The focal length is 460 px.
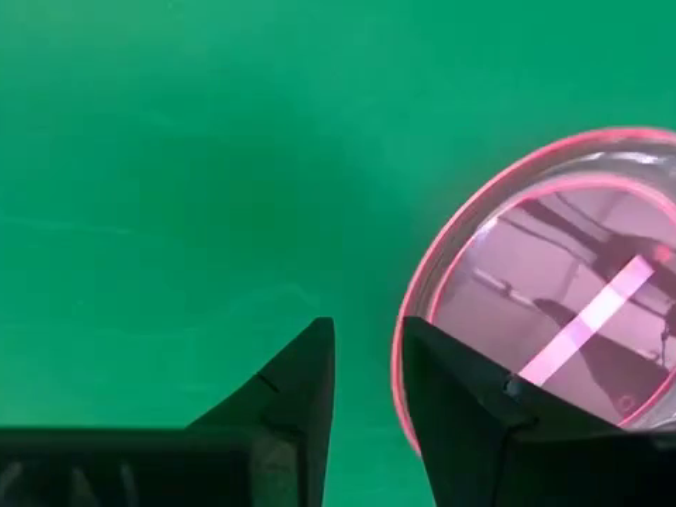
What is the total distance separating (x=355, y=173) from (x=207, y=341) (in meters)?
0.079

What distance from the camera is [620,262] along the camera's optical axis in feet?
0.574

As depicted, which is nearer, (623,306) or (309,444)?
(309,444)

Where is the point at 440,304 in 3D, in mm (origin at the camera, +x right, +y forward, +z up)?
(38, 172, -19)

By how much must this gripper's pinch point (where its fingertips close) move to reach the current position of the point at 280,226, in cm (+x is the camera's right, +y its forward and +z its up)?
(-2.6, 4.7, 2.9)

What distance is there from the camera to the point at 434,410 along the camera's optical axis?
8.3 centimetres

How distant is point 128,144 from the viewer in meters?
0.142

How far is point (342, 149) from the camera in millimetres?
153

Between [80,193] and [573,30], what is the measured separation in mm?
171

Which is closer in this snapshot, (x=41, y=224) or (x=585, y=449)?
(x=585, y=449)

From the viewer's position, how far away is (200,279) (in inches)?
6.16

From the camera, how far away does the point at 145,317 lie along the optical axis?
6.17 inches

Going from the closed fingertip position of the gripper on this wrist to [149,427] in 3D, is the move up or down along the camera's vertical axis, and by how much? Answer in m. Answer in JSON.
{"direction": "down", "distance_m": 0.046}

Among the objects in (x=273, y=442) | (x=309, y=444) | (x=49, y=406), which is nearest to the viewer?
(x=273, y=442)

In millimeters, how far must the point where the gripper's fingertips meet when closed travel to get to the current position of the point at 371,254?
58

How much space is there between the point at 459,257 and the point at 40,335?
0.150 metres

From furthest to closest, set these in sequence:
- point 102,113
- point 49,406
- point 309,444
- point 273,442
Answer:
point 49,406
point 102,113
point 309,444
point 273,442

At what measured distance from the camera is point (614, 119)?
0.538 feet

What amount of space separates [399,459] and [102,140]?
0.162 m

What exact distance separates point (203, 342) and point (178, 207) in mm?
49

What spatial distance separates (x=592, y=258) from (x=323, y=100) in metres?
0.115

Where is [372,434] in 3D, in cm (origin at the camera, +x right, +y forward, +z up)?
(1.3, 18.2, -7.2)

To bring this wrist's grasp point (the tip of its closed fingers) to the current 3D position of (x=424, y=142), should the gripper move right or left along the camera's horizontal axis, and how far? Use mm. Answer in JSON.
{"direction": "right", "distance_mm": 23}

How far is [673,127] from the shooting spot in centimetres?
16.9

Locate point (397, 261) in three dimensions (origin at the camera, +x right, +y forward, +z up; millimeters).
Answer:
(21, 166, -3)

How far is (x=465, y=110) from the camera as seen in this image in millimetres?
156
